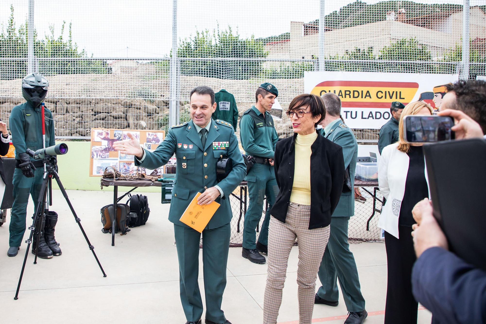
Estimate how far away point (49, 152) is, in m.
3.289
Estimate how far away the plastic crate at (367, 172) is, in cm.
497.7
